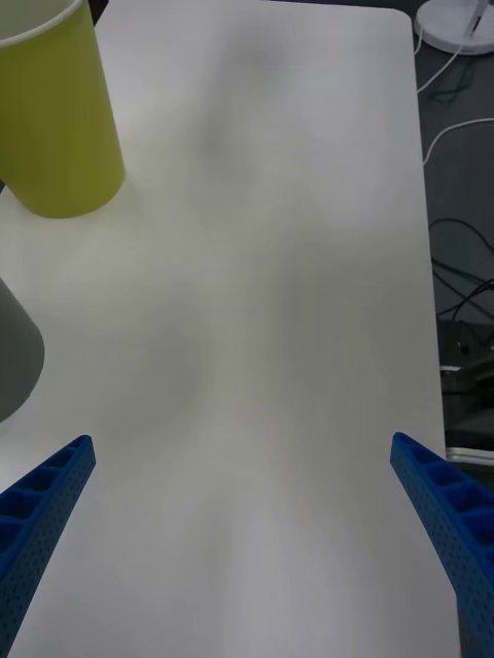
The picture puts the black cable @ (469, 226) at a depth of 1527 mm.
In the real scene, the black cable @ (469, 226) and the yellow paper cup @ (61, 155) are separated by 1518 mm, point to point.
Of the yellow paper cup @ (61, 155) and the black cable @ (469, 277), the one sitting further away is the black cable.
